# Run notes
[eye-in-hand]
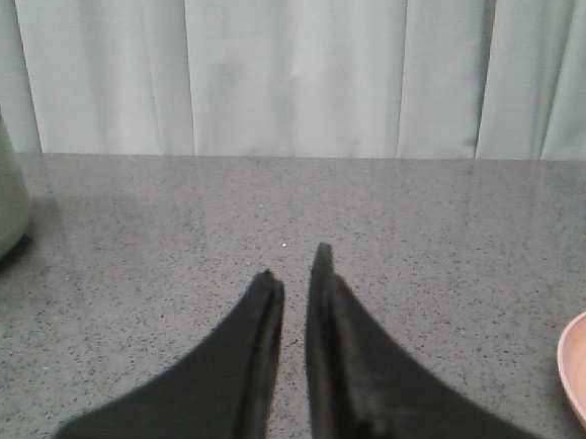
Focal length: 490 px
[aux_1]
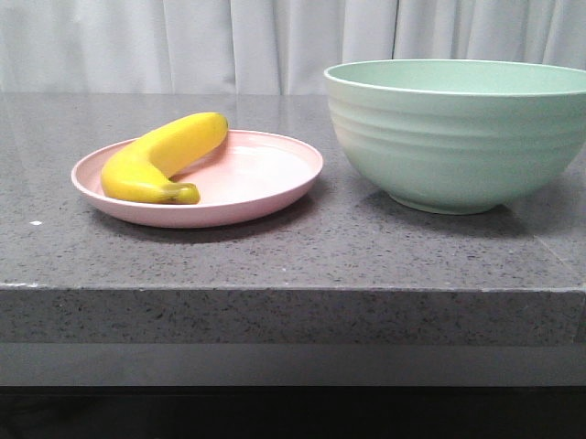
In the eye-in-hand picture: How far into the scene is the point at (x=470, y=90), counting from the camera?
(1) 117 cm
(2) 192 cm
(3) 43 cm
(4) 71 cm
4
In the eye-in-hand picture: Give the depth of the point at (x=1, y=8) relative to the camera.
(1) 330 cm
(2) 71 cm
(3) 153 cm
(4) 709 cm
2
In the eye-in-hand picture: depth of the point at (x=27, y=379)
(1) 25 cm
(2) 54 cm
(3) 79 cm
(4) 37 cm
4
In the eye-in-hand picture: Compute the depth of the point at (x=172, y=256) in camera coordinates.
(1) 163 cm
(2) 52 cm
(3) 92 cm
2
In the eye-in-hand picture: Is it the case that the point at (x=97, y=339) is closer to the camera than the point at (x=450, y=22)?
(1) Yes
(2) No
1
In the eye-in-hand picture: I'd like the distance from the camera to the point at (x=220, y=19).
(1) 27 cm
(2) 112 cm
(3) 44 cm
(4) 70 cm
4
